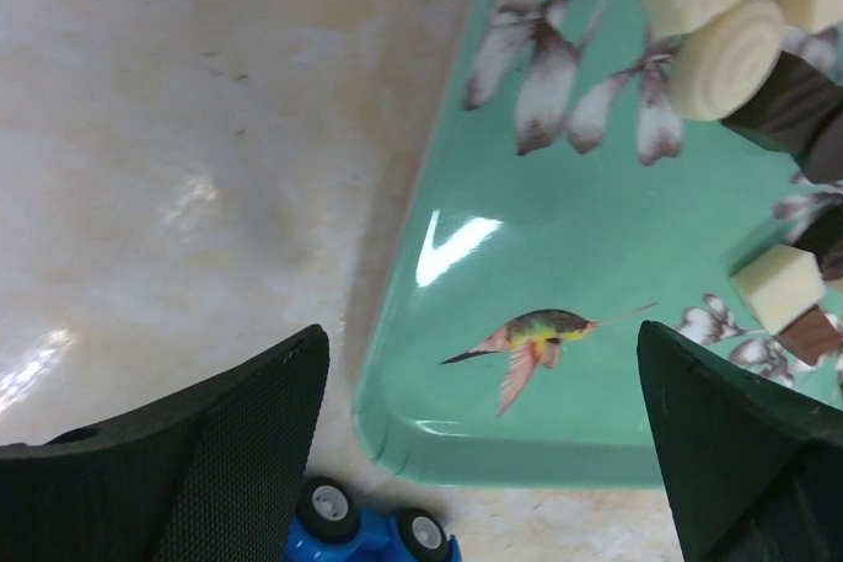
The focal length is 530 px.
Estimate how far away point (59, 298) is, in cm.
14.8
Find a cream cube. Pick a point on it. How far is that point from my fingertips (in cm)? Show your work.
Where the fingertips would meet: pixel (483, 336), depth ≈ 14.9 cm
Cream cube: pixel (779, 285), depth ≈ 19.7 cm
Forward = object depth − fingertip depth = 19.7 − 14.9 = 4.8 cm
Right of the fingertips ≈ 11.1 cm
Down from the fingertips ≈ -1.2 cm
Straight-line distance = √(forward² + right² + down²) = √(4.8² + 11.1² + (-1.2)²) = 12.2 cm
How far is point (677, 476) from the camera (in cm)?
11.8
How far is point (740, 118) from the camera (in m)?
0.17
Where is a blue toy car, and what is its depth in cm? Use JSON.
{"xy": [338, 531], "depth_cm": 19.4}
